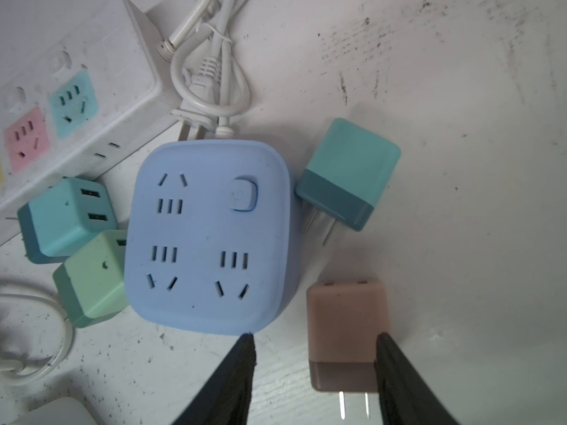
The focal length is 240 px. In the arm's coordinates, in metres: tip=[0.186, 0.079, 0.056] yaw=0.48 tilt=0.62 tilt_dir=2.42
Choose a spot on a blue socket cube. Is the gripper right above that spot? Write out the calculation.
Blue socket cube: at (208, 239)
Going straight down, the gripper lands at: (323, 326)
Error right in the picture: about -0.062 m
Error up in the picture: about 0.038 m
Picture right, in the arm's axes = (cos(yaw), sin(yaw)) = (cos(0.48), sin(0.48)) = (0.887, 0.462)
Picture up, in the arm's axes = (-sin(yaw), cos(yaw)) = (-0.462, 0.887)
Move = error right * picture right + error up * picture up = -0.062 * (0.887, 0.462) + 0.038 * (-0.462, 0.887) = (-0.073, 0.005) m
Goal = tip + move = (0.186, 0.079) + (-0.073, 0.005) = (0.113, 0.084) m
Length of the move = sqrt((-0.073)^2 + 0.005^2) = 0.073 m
Lined up (within 0.02 m)? 0.073 >= 0.02, so no
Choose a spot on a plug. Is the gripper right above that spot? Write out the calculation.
Plug: at (344, 323)
Going straight down, the gripper lands at: (323, 326)
Error right in the picture: about 0.010 m
Error up in the picture: about 0.002 m
Picture right, in the arm's axes = (cos(yaw), sin(yaw)) = (cos(0.48), sin(0.48)) = (0.887, 0.462)
Picture up, in the arm's axes = (-sin(yaw), cos(yaw)) = (-0.462, 0.887)
Move = error right * picture right + error up * picture up = 0.010 * (0.887, 0.462) + 0.002 * (-0.462, 0.887) = (0.008, 0.006) m
Goal = tip + move = (0.186, 0.079) + (0.008, 0.006) = (0.194, 0.085) m
Length of the move = sqrt(0.008^2 + 0.006^2) = 0.010 m
Lined up (within 0.02 m)? 0.010 < 0.02, so yes
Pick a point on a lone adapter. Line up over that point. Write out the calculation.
Lone adapter: at (347, 173)
Going straight down, the gripper lands at: (323, 326)
Error right in the picture: about 0.012 m
Error up in the picture: about 0.070 m
Picture right, in the arm's axes = (cos(yaw), sin(yaw)) = (cos(0.48), sin(0.48)) = (0.887, 0.462)
Picture up, in the arm's axes = (-sin(yaw), cos(yaw)) = (-0.462, 0.887)
Move = error right * picture right + error up * picture up = 0.012 * (0.887, 0.462) + 0.070 * (-0.462, 0.887) = (-0.022, 0.068) m
Goal = tip + move = (0.186, 0.079) + (-0.022, 0.068) = (0.164, 0.147) m
Length of the move = sqrt((-0.022)^2 + 0.068^2) = 0.071 m
Lined up before the move (within 0.02 m)? 0.071 >= 0.02, so no
